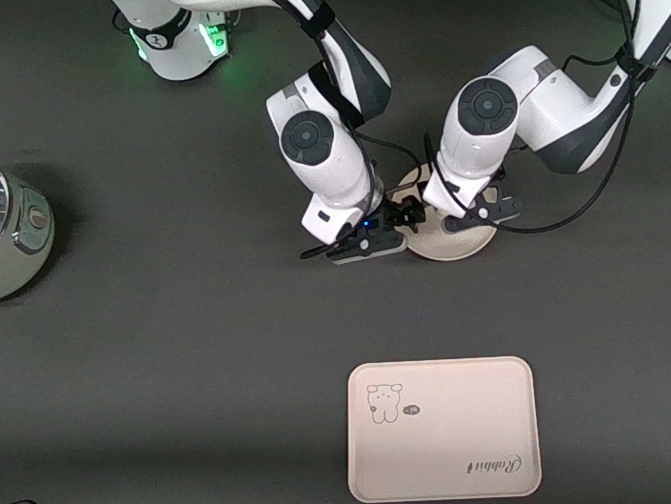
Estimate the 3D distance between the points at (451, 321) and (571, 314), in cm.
20.6
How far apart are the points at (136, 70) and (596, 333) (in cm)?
104.6
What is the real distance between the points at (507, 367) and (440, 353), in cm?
11.5
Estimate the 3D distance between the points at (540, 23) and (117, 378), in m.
1.05
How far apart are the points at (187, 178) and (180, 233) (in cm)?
11.4
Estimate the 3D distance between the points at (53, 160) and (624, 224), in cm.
109.8
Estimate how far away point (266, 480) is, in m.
0.99
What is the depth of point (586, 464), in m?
0.98
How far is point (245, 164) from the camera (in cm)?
119.4
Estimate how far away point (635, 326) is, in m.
1.05
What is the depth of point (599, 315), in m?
1.06
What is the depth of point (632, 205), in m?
1.13
